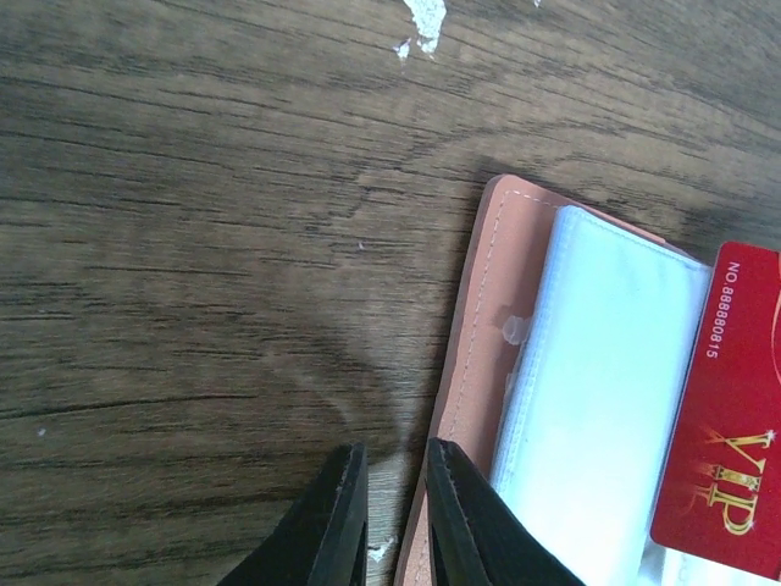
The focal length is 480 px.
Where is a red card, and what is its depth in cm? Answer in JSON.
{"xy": [716, 513], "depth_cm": 12.7}
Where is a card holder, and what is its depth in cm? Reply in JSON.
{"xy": [592, 403], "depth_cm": 11.7}
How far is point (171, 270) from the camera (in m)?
0.080
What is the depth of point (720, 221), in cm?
15.2
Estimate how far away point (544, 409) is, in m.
0.109
